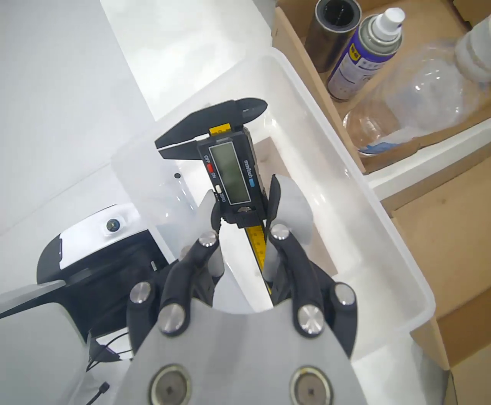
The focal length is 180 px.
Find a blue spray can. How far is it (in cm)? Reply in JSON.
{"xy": [376, 41], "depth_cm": 15.2}
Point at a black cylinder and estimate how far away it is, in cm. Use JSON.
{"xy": [335, 21], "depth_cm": 19.6}
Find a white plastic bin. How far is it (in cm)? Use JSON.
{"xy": [401, 291], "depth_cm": 18.0}
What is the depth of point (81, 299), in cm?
57.7
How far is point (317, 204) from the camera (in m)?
0.256
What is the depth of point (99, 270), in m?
0.681
